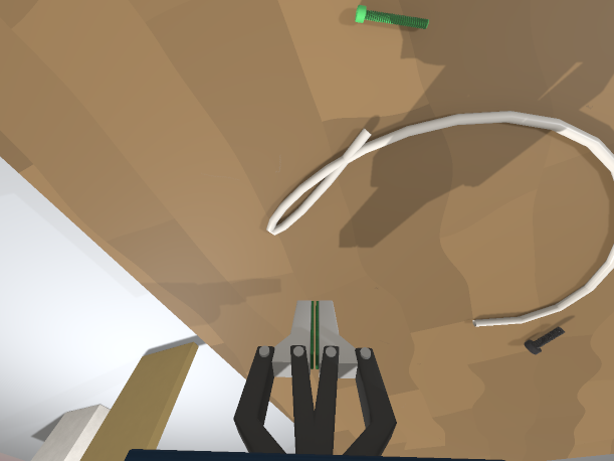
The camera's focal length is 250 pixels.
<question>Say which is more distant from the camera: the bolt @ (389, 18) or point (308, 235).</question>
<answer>point (308, 235)</answer>
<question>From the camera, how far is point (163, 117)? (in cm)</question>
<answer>11.0 cm</answer>
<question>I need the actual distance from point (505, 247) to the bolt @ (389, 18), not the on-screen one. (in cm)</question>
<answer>13.3 cm</answer>
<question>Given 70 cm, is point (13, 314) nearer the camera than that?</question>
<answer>no</answer>
